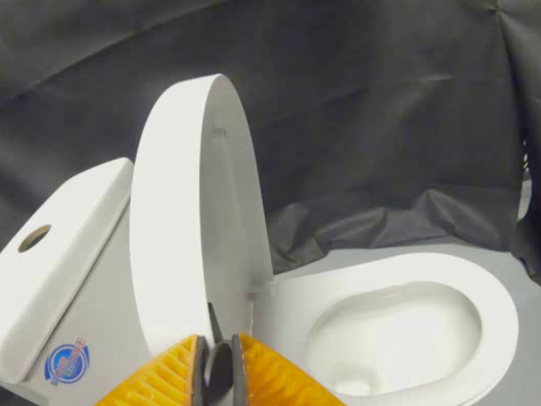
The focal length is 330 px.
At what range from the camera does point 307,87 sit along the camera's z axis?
0.90 metres

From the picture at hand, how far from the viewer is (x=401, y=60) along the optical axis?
877mm

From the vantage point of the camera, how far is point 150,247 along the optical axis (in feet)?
0.45

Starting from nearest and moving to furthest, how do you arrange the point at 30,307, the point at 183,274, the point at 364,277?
the point at 183,274, the point at 30,307, the point at 364,277

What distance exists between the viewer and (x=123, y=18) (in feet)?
2.14

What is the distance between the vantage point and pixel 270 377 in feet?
0.33

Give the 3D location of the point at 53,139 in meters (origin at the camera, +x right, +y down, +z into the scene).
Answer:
(-0.634, -0.222, 0.812)

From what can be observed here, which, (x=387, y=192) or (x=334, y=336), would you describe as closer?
(x=334, y=336)

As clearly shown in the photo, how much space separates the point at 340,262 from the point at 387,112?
1.982ft

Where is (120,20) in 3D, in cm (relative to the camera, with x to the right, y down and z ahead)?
(-36.0, -54.2, 65.6)

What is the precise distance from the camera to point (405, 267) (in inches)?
19.96

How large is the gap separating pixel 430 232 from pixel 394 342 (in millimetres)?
676

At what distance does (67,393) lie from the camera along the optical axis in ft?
0.67

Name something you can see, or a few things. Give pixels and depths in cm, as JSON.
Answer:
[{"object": "white toilet lid", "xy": [187, 223], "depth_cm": 13.8}, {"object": "blue sticker", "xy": [66, 364], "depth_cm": 21.4}, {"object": "tank", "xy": [37, 274], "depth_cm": 22.8}]

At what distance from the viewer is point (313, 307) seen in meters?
0.49

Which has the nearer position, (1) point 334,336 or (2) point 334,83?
(1) point 334,336

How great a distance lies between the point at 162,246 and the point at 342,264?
42.07 inches

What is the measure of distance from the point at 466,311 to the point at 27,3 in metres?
1.25
